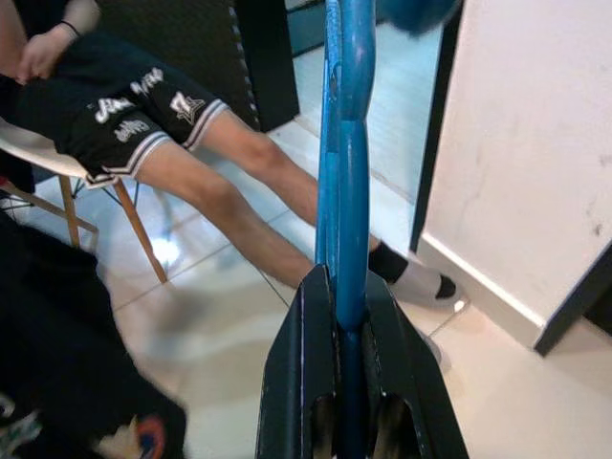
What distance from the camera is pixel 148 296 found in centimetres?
114.8

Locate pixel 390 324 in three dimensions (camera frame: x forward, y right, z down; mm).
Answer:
(74, 16, 19)

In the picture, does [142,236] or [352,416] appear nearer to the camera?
[352,416]

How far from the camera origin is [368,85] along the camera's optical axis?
0.235 ft

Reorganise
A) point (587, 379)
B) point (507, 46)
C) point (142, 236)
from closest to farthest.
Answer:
point (507, 46) < point (587, 379) < point (142, 236)

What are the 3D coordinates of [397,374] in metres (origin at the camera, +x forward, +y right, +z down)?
(0.066, 0.016, 0.026)

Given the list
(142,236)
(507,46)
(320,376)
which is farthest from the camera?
(142,236)

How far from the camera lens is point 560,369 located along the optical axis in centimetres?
82.5

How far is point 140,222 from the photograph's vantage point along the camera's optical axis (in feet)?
3.59

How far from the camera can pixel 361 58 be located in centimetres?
7.0

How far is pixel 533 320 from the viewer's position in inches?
32.27

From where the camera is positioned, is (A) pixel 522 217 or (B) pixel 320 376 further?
(A) pixel 522 217

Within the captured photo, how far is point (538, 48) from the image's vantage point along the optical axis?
53.7 centimetres

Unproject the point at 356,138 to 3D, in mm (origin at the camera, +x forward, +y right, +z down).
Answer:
(71, 9, -16)

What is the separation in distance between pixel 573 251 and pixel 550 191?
0.12 meters

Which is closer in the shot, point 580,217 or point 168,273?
point 580,217

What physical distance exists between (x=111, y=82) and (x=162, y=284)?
0.59 metres

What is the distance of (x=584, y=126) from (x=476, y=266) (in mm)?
413

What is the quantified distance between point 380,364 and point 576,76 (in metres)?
0.61

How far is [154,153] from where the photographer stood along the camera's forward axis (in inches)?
31.58

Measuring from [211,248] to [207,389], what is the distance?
46.5 centimetres

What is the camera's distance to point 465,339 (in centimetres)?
89.8

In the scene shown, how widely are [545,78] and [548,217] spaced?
239mm
